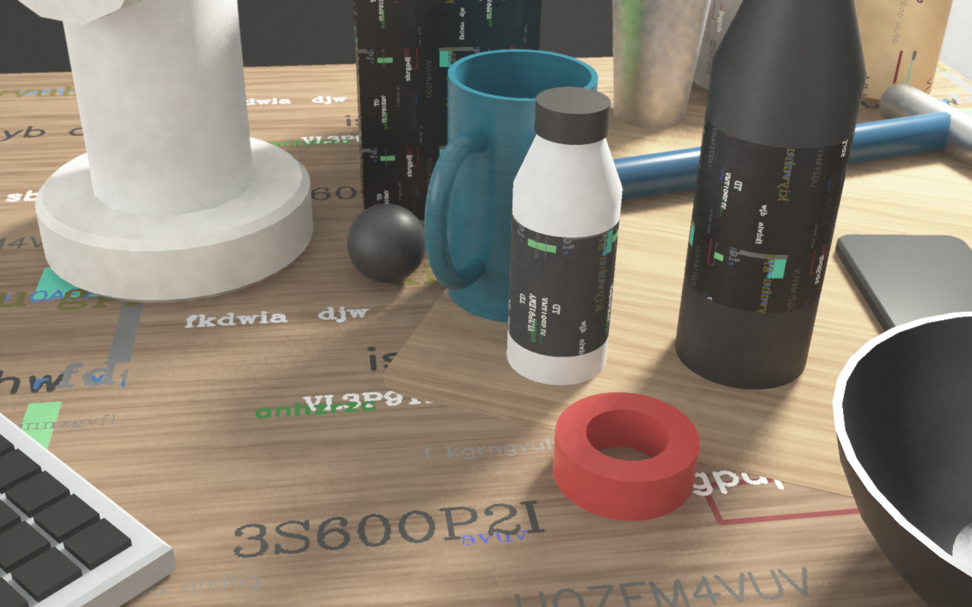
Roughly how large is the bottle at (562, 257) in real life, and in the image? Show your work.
True span ≈ 12.9 cm
Edges: (554, 383), (574, 87)
Span in pixels = √((574 − 554)² + (383 − 87)²) = 297 px
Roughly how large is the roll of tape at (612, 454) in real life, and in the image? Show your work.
True span ≈ 5.4 cm
Edges: (554, 445), (696, 467)
Span in pixels = √((696 − 554)² + (467 − 445)²) = 144 px
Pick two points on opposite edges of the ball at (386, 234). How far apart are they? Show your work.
True span ≈ 3.9 cm
Edges: (386, 203), (386, 282)
Span in pixels = 282 − 203 = 79 px
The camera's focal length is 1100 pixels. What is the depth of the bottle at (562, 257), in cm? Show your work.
Distance = focal length × true span ÷ span in pixels = 1100 × 12.9 ÷ 297 = 47.8 cm
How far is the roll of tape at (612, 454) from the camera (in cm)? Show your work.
Distance = focal length × true span ÷ span in pixels = 1100 × 5.4 ÷ 144 = 41.2 cm
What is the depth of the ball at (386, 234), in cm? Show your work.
Distance = focal length × true span ÷ span in pixels = 1100 × 3.9 ÷ 79 = 54.3 cm
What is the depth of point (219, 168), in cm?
54.4
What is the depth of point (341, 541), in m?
0.400
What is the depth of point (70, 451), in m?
0.440
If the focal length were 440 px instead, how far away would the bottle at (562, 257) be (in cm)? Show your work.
Distance = focal length × true span ÷ span in pixels = 440 × 12.9 ÷ 297 = 19.1 cm
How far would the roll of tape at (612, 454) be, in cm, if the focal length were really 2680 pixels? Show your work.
Distance = focal length × true span ÷ span in pixels = 2680 × 5.4 ÷ 144 = 100.5 cm
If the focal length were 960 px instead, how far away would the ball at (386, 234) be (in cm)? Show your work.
Distance = focal length × true span ÷ span in pixels = 960 × 3.9 ÷ 79 = 47.4 cm
